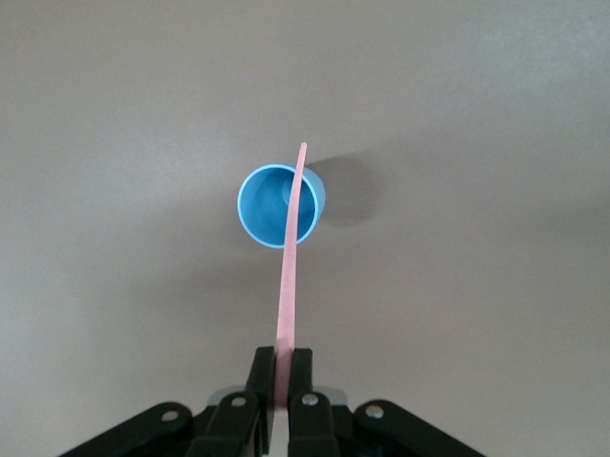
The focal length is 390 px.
Seen from the camera, the surface at 24,126 lies at a depth of 502 millimeters.
The estimated depth of the surface at 143,223 from the camera is 499 millimeters.
As the crow flies, the surface at 230,268 to the surface at 404,387 is 263 millimeters.
The surface at 397,252 sits 444 millimeters from the camera.
The estimated depth of the surface at 230,268 from the camera is 487 millimeters.
Seen from the camera, the surface at 404,387 lies at a depth of 483 millimeters.
